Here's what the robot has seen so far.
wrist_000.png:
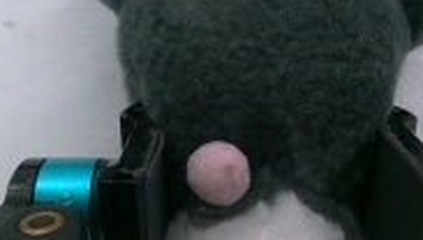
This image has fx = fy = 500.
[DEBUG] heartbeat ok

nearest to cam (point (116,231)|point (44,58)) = point (116,231)
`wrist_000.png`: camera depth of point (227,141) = 8.1 cm
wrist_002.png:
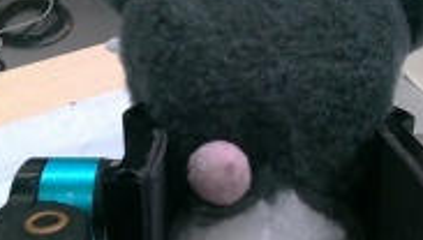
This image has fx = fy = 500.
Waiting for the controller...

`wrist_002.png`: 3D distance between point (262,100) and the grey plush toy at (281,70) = 0.6 cm
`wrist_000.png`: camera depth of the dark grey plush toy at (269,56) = 7.7 cm
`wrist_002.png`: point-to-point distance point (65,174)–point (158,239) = 1.9 cm
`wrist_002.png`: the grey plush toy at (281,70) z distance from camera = 8.1 cm
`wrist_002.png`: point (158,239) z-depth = 7.9 cm
